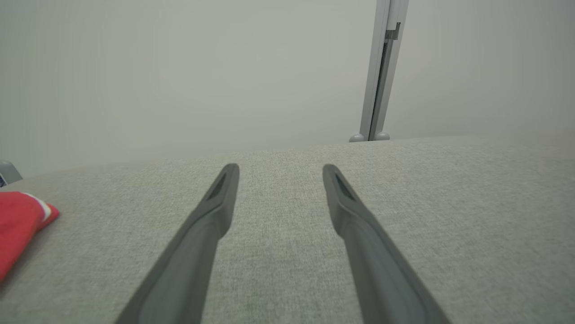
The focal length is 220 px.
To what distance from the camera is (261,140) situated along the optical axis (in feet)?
1.880

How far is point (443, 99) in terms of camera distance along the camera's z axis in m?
0.555

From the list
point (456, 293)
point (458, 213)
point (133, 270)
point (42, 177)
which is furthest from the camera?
point (42, 177)

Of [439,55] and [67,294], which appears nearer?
[67,294]

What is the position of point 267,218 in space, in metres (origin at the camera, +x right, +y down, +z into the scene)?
(-0.015, 0.046, 0.167)

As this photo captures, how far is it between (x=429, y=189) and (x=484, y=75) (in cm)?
56.0

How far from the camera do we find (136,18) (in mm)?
419

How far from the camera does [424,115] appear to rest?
0.576 m

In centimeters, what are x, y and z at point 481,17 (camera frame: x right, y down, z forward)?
(43.7, -31.6, 46.3)

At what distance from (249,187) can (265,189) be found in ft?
0.050

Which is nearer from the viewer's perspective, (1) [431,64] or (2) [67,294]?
(2) [67,294]

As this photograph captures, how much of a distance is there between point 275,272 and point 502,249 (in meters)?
0.144

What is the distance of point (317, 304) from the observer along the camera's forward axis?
0.112 metres

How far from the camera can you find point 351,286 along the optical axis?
0.119 m

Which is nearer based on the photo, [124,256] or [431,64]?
[124,256]

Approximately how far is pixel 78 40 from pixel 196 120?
282 mm

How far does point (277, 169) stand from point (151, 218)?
0.120 meters

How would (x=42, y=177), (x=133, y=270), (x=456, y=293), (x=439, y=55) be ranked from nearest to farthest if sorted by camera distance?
(x=456, y=293) → (x=133, y=270) → (x=42, y=177) → (x=439, y=55)

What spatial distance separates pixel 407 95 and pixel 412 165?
401mm

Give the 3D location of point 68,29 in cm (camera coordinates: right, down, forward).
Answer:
(-44.5, -26.3, 41.6)

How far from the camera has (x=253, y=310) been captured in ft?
0.364

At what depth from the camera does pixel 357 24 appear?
45.8 centimetres

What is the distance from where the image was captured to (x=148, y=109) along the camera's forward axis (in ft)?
1.678
